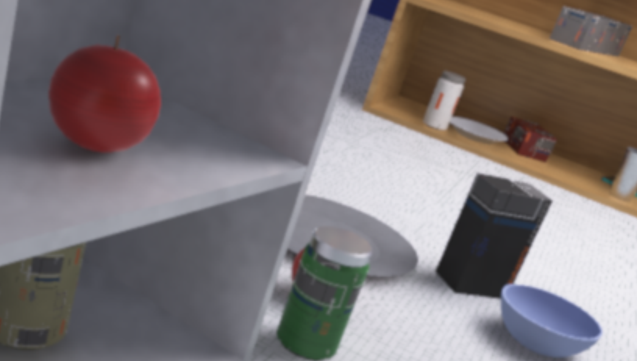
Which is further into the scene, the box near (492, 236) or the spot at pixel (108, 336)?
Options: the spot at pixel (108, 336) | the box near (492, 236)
the box near (492, 236)

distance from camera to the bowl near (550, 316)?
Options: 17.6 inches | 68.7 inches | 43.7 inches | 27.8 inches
43.7 inches

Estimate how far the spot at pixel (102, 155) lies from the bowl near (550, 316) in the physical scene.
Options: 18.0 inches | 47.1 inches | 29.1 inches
29.1 inches

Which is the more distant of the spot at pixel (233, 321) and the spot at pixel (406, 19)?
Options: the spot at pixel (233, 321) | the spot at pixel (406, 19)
the spot at pixel (406, 19)

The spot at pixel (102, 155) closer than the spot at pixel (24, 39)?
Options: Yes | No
Yes

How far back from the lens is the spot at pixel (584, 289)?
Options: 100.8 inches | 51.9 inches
51.9 inches

